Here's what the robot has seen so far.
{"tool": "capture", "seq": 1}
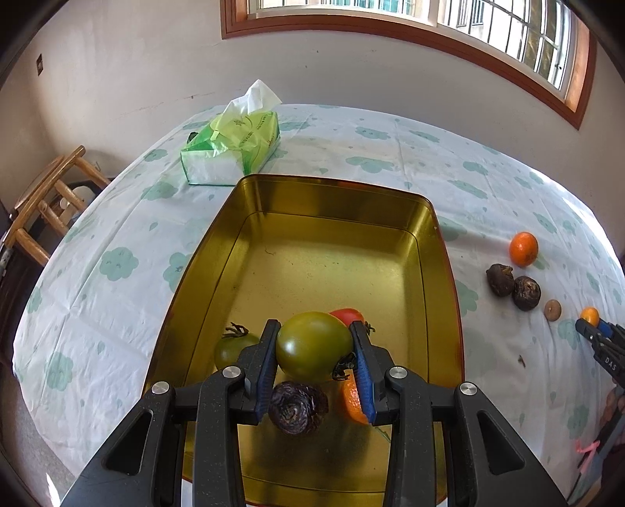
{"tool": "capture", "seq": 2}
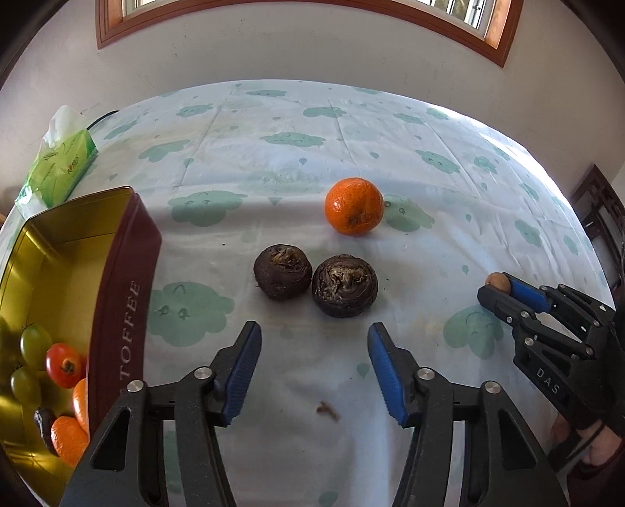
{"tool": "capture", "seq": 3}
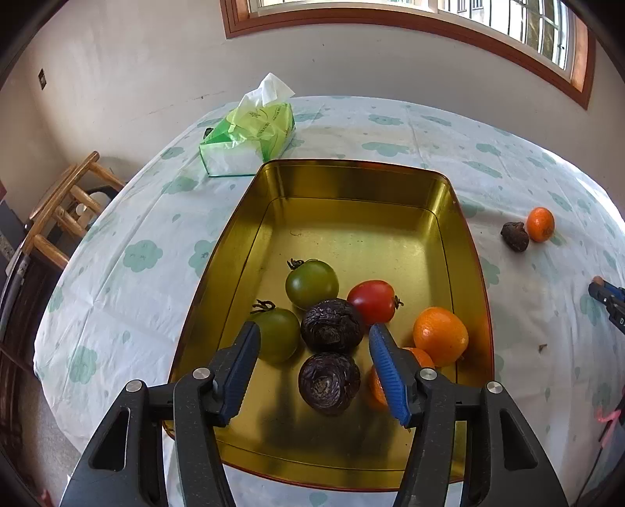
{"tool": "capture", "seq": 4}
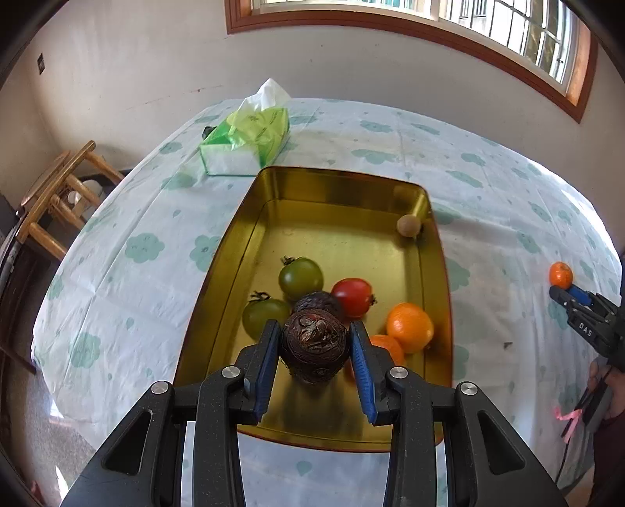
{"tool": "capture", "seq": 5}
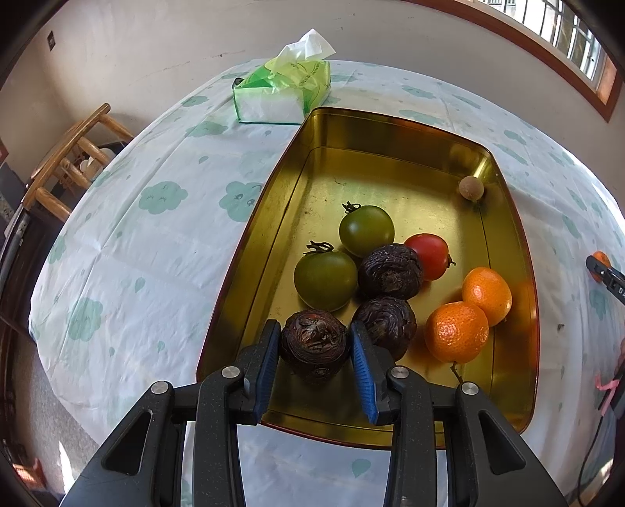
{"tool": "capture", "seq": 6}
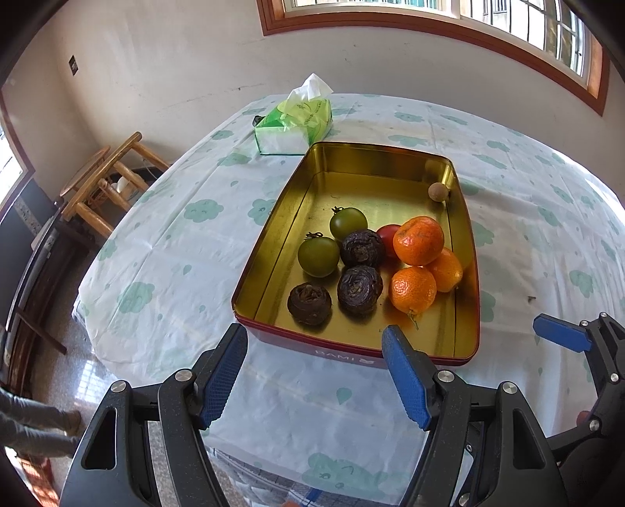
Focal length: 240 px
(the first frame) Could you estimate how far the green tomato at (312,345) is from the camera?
9.7 centimeters
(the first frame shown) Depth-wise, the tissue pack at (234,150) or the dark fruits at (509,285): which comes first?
the dark fruits
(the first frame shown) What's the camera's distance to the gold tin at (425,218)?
20.0 centimeters
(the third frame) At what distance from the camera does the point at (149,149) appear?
107.0 centimeters
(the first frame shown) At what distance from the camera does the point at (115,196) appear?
27.8 centimeters
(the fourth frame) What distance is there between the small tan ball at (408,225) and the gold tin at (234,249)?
17.3 centimeters
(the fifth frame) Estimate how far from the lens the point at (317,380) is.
10.8 centimeters
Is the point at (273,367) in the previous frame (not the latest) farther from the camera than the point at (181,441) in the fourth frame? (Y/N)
Y
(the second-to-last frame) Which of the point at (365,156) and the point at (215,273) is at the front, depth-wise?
the point at (215,273)
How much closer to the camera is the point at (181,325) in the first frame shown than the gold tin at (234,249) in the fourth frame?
6.8 centimeters
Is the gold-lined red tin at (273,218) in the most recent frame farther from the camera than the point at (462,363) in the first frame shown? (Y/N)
Y
